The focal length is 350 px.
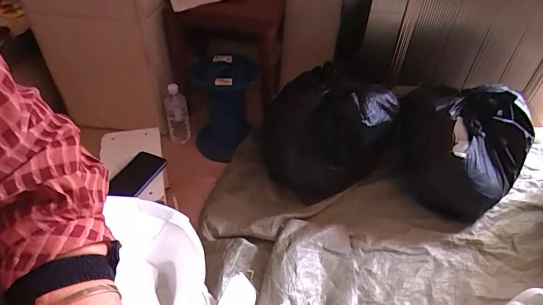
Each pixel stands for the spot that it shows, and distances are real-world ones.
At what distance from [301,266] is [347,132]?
36.5 cm

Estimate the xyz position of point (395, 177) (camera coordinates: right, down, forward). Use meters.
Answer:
(0.355, 0.072, 1.012)

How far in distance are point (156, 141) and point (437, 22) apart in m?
0.951

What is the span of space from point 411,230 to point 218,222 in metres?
0.529

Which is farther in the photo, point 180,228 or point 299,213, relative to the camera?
point 299,213

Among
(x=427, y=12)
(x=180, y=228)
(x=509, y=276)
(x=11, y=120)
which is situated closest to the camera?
(x=11, y=120)

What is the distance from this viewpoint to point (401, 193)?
40.72 inches

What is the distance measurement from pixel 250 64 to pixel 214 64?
0.109 metres

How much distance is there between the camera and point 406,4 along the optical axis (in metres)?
1.116

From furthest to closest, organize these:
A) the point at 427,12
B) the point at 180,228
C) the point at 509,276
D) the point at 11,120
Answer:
the point at 427,12, the point at 509,276, the point at 180,228, the point at 11,120

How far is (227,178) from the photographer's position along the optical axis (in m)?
1.052

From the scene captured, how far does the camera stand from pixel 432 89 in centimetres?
107.7

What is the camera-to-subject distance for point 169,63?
1067 millimetres

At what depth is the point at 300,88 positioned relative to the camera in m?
0.943

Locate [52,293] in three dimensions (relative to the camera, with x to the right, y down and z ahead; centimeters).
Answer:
(-15.1, 9.7, 24.3)

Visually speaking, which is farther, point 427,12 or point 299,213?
point 427,12

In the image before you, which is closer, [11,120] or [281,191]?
[11,120]

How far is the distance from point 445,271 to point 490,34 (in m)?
0.783

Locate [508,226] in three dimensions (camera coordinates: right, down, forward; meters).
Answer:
(0.687, 0.216, 1.023)

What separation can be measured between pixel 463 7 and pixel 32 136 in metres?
1.216

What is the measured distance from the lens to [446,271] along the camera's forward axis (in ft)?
2.964

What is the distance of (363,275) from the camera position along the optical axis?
880mm

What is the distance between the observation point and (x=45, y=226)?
0.848 ft
